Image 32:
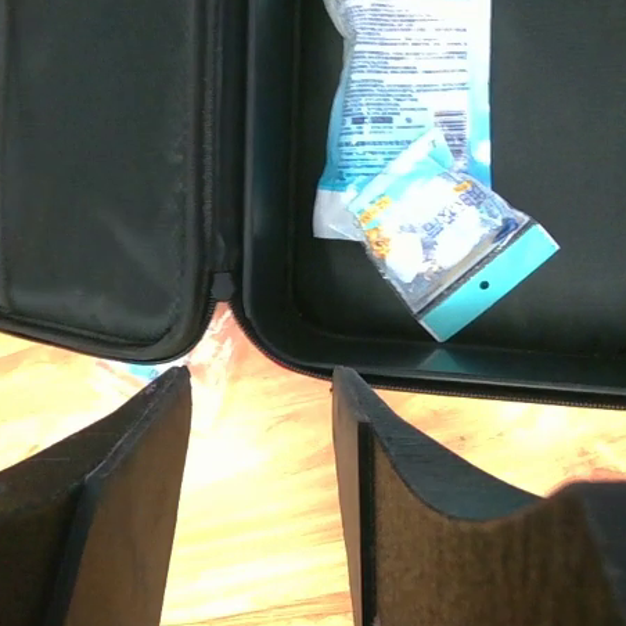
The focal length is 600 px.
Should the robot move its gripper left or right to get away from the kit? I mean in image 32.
right
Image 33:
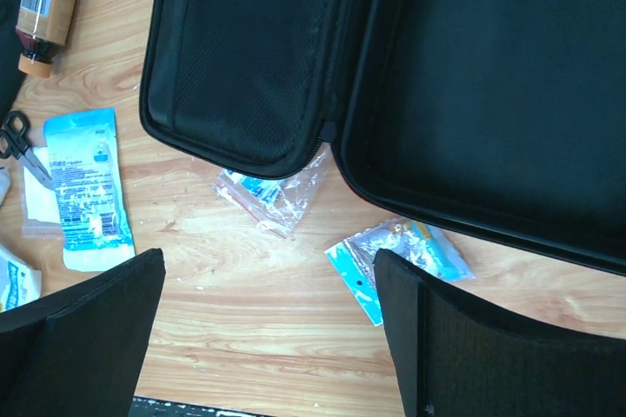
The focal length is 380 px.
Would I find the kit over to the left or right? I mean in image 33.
right
